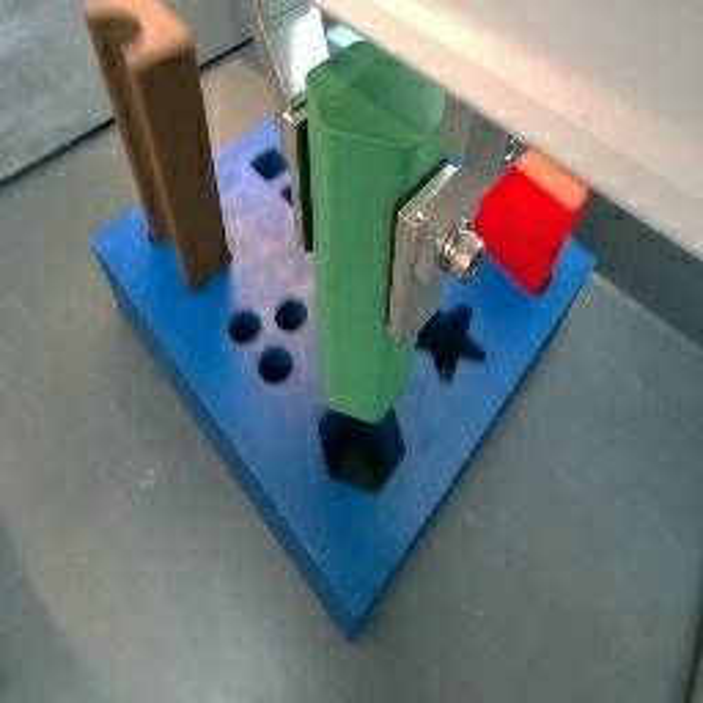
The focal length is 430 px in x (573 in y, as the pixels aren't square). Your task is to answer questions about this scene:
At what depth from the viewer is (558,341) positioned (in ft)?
1.012

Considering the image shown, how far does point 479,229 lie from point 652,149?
21.6 cm

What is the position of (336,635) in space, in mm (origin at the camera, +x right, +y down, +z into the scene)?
(-4, 109, 217)

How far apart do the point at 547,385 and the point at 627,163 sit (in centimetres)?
25.1

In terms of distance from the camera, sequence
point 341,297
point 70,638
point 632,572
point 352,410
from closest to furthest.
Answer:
1. point 341,297
2. point 352,410
3. point 70,638
4. point 632,572

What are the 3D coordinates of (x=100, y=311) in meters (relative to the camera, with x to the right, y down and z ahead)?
(-0.171, -0.021, 0.298)

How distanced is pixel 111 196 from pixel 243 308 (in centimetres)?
18.8

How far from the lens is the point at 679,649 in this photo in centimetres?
22.3

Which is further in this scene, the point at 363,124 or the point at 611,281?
the point at 611,281

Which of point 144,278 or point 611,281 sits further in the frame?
point 611,281

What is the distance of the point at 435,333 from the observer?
263 mm

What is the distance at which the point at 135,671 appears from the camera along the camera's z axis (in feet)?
0.674

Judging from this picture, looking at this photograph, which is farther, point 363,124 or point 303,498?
point 303,498

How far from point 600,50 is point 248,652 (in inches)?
8.87

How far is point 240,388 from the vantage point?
0.721ft

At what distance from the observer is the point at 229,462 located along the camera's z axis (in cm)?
23.7

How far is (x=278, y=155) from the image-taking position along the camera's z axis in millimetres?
313

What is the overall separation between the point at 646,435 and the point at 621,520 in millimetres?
55

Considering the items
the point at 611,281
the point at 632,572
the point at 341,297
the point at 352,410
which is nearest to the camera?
the point at 341,297

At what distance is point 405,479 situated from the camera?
20.4 centimetres

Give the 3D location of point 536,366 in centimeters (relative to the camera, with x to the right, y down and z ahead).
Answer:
(13.5, 0.8, 29.8)

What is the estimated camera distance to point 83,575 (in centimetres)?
22.3
